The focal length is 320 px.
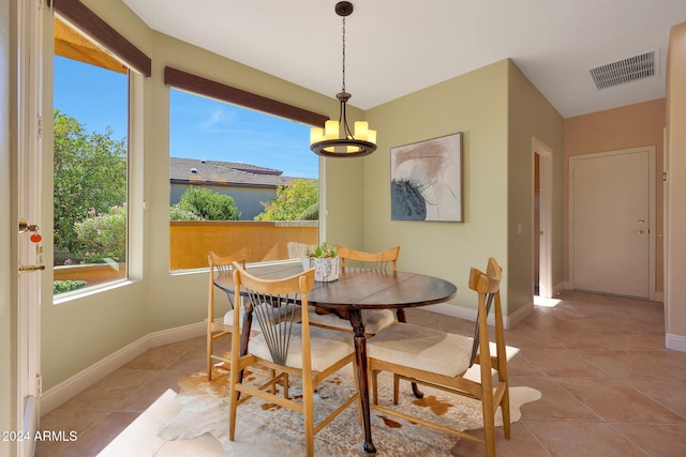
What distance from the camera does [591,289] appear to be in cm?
490

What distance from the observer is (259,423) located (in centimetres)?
174

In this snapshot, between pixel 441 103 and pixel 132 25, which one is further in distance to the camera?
pixel 441 103

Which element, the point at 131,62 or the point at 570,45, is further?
the point at 570,45

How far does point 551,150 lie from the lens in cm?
452

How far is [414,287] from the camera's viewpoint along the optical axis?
5.93 feet

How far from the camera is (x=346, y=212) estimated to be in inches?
176

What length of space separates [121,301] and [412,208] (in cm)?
312

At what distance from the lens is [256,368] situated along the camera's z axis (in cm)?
233

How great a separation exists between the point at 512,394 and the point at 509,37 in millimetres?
2918

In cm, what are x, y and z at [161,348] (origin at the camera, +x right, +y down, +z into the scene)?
(-156, 103, 275)

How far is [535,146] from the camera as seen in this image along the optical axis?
4.06 meters

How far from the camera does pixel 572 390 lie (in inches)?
82.7

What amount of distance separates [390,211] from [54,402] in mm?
3623

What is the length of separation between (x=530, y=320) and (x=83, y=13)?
4734 millimetres

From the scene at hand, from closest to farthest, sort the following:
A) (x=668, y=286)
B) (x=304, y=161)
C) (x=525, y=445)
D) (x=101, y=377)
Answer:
(x=525, y=445) < (x=101, y=377) < (x=668, y=286) < (x=304, y=161)

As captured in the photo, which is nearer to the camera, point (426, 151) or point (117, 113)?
point (117, 113)

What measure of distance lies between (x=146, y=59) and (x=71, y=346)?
2.24 m

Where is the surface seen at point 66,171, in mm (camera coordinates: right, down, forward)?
(-1803, -371, 2088)

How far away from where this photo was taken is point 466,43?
9.68 feet

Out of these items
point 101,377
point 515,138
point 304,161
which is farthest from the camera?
point 304,161

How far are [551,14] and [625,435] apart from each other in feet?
9.57

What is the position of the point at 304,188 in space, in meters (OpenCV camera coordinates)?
(-0.48, -0.50, 4.07)
